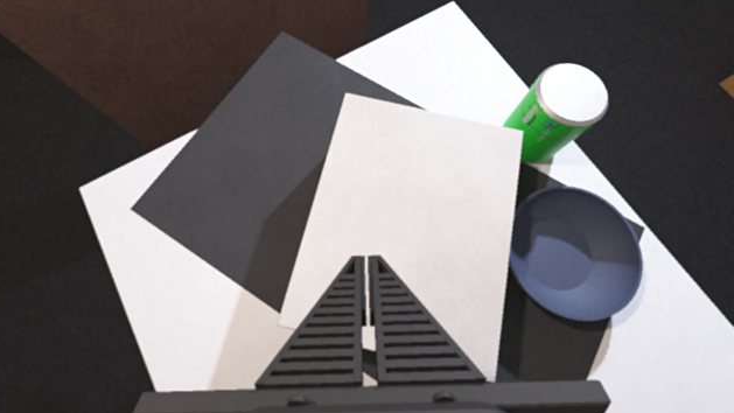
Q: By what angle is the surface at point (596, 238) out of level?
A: 40 degrees
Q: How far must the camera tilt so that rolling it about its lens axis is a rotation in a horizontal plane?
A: 15 degrees
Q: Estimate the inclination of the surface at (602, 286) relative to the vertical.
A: 46 degrees
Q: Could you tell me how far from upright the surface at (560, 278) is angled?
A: 90 degrees
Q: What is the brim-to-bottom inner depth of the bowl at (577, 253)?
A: 0.038m
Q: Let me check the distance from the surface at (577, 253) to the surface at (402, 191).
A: 0.233m
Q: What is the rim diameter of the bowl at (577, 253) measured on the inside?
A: 0.135m
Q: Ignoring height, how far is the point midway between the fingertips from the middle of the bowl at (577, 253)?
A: 0.229m
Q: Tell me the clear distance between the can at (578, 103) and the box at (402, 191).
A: 0.028m
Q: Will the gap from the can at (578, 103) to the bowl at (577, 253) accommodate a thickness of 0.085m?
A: No
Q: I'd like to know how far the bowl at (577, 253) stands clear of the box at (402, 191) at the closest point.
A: 0.014m
